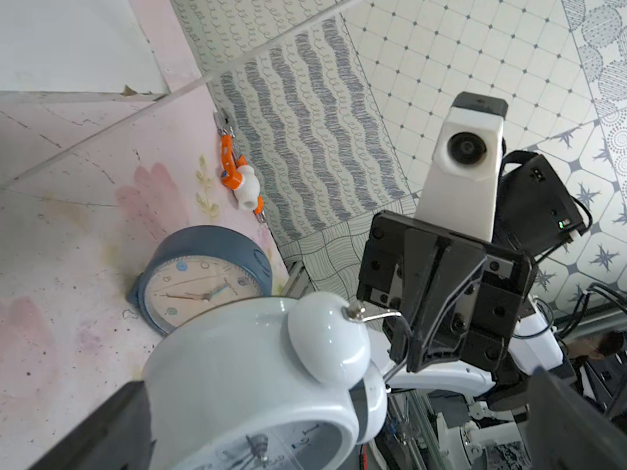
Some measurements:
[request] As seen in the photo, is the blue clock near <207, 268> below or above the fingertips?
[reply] The blue clock near <207, 268> appears above the fingertips in the photo.
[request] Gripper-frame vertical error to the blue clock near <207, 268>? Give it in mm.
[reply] You'd move 148 mm down.
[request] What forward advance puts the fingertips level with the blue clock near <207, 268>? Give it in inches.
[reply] 9.1 in from the fingertips.
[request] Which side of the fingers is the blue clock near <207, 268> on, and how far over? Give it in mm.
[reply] It comes to 126 mm to the left.
